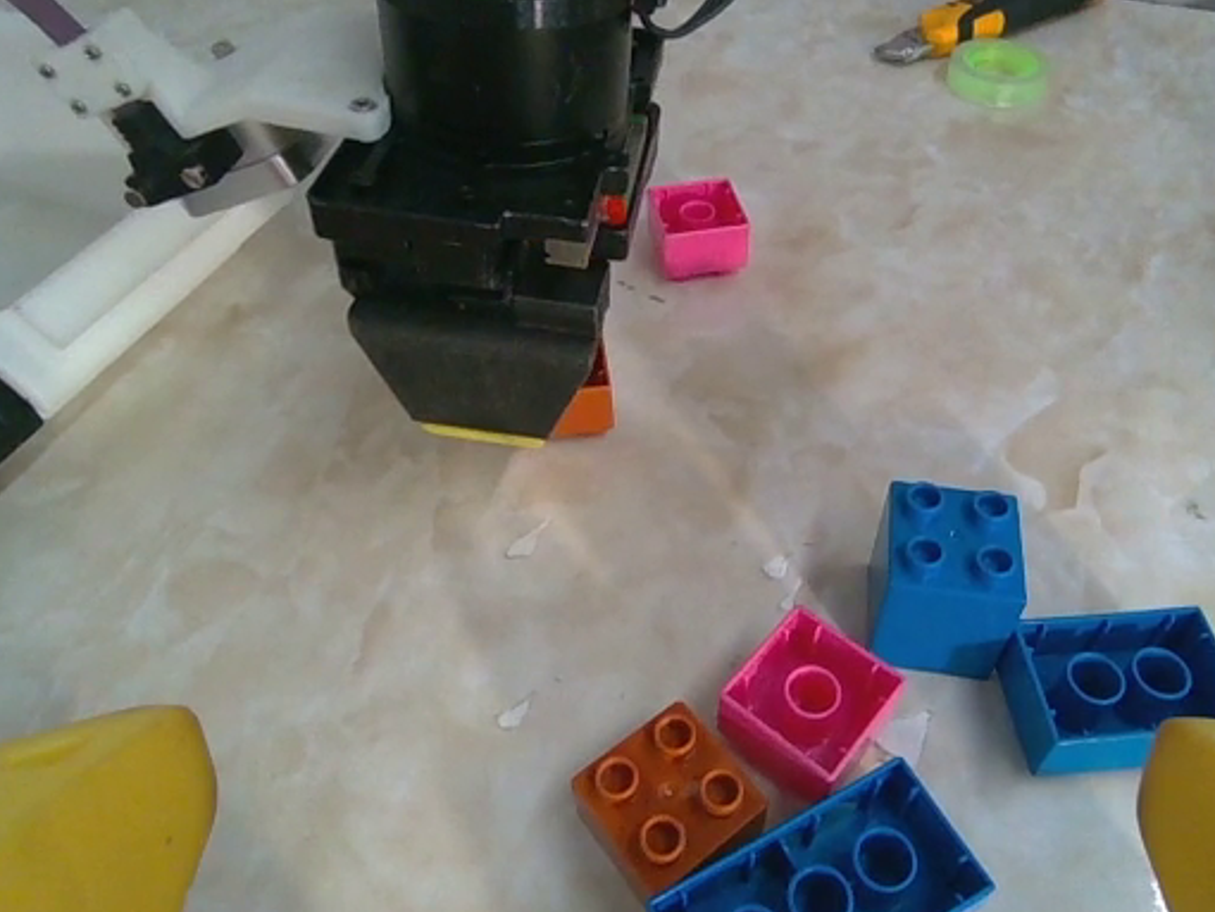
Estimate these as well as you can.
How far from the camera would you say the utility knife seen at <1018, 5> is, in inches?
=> 18.5 inches
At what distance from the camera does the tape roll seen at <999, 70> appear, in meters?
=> 0.444 meters
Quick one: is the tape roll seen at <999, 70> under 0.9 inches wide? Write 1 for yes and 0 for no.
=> 0
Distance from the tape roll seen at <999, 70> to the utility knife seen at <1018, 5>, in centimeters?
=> 5.3 centimeters
